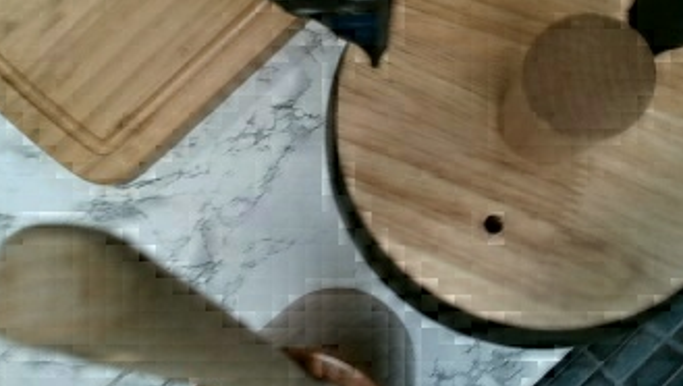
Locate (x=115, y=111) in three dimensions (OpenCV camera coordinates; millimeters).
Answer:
(-128, -47, 373)

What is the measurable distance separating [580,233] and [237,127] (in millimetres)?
244

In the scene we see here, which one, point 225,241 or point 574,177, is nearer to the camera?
point 574,177

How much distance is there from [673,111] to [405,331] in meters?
0.221

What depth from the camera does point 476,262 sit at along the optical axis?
0.187 m

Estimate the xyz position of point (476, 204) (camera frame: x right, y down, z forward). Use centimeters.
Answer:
(4.0, 0.3, 18.8)

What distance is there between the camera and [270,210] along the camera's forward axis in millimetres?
382

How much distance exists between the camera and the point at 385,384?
243 mm

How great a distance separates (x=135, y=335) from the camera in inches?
3.47

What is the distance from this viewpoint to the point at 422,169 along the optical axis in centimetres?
18.9

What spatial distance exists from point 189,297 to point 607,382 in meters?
0.280

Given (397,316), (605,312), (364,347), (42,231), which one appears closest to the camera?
(42,231)

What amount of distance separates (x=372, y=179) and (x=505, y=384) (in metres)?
0.230

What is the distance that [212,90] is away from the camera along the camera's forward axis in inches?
14.44

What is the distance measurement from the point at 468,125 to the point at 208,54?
218mm

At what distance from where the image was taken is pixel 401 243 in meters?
0.188

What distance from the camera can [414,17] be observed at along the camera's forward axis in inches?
7.57

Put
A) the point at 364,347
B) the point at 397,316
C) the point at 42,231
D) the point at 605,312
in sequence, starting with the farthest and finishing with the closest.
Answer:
1. the point at 397,316
2. the point at 364,347
3. the point at 605,312
4. the point at 42,231

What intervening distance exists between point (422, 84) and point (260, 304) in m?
0.227

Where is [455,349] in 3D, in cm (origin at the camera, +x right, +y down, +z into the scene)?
(6.6, 9.1, 37.1)

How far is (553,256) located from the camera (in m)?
0.186

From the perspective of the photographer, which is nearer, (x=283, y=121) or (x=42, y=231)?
(x=42, y=231)

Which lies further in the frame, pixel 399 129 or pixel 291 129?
pixel 291 129
